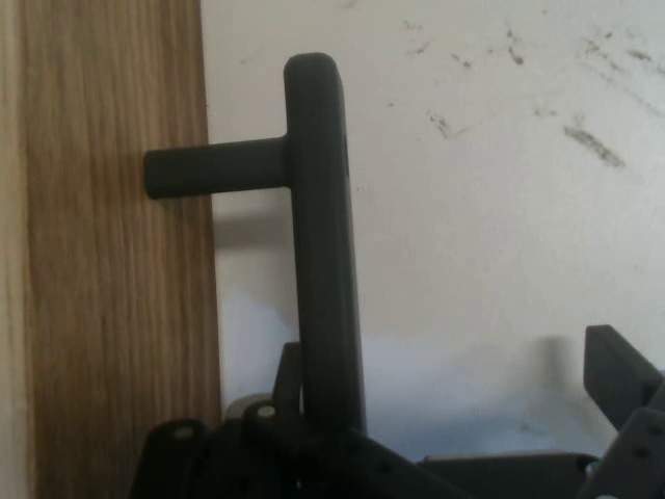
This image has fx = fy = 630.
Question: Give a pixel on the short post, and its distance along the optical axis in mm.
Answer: (212, 172), 170 mm

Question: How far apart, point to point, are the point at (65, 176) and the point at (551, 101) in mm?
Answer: 163 mm

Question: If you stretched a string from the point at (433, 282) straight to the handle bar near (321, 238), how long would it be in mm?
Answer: 82 mm

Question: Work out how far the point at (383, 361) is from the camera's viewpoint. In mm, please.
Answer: 224 mm

